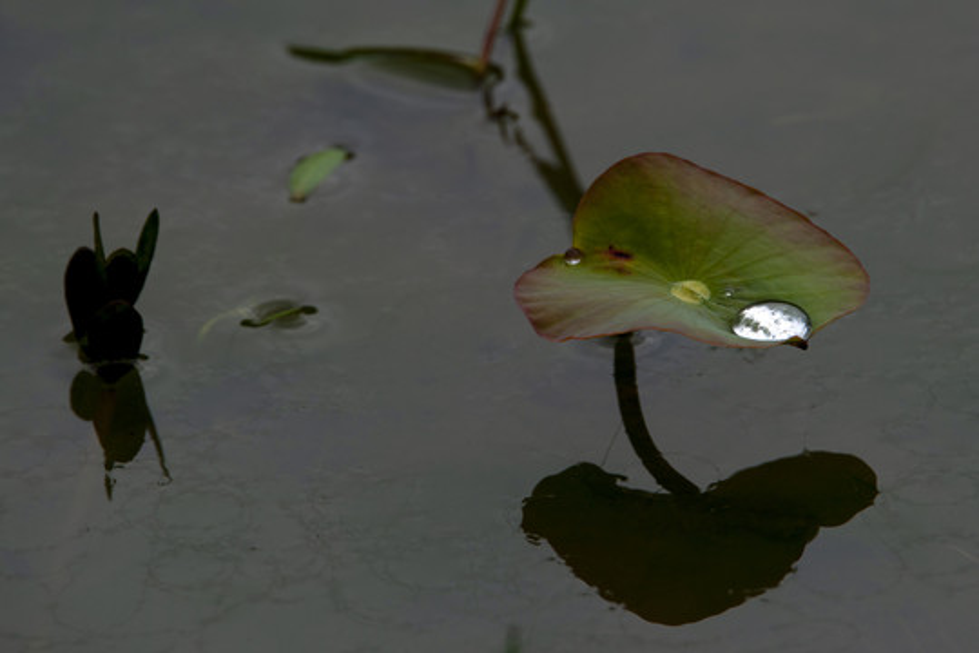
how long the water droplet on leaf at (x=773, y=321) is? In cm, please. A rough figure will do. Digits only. 2
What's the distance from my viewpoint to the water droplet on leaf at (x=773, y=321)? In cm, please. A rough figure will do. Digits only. 51
